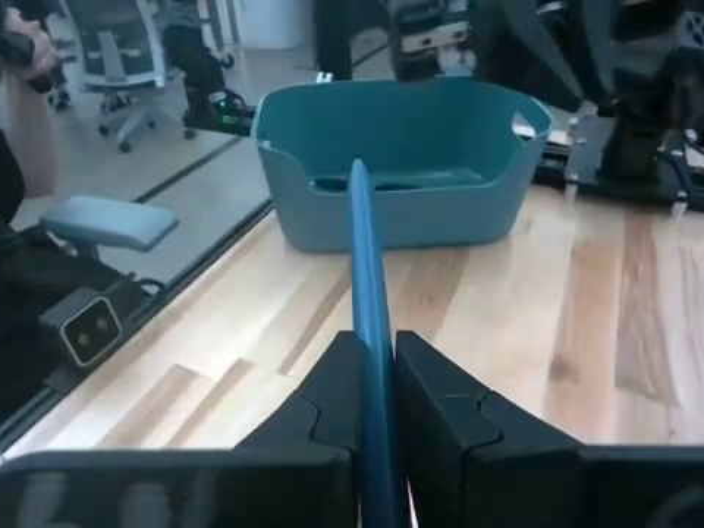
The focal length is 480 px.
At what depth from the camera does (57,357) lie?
0.35 m

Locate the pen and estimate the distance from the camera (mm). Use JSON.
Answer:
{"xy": [361, 248], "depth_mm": 130}

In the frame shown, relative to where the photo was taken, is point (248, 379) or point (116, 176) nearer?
point (248, 379)

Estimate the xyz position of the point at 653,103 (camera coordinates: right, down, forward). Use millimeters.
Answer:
(300, -160, 487)

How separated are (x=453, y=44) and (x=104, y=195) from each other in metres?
2.48

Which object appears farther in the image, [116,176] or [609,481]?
[116,176]

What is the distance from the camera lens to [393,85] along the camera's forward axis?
542 mm

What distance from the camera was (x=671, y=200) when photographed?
52.5 cm

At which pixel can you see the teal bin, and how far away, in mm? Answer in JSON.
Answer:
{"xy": [401, 162], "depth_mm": 590}

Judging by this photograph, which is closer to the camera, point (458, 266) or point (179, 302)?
point (179, 302)

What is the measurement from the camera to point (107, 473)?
1.32 inches

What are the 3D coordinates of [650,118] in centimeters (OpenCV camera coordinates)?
(30.8, -15.1, 50.3)

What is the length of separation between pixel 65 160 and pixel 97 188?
1.707ft

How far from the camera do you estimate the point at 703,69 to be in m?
0.46

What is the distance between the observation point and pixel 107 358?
14.83 inches

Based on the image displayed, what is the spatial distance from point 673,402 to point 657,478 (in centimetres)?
37.1

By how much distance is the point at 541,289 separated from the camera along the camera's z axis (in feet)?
1.43

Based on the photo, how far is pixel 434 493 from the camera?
78 mm

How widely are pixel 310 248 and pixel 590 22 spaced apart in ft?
0.97
